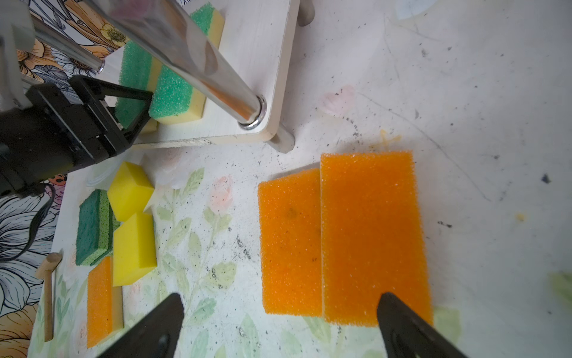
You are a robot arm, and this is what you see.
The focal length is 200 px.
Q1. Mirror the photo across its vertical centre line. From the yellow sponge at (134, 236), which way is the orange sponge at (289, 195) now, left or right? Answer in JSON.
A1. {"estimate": "left"}

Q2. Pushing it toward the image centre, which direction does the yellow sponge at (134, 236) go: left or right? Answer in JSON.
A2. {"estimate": "right"}

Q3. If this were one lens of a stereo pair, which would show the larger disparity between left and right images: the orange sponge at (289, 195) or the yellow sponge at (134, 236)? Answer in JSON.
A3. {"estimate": "the orange sponge"}

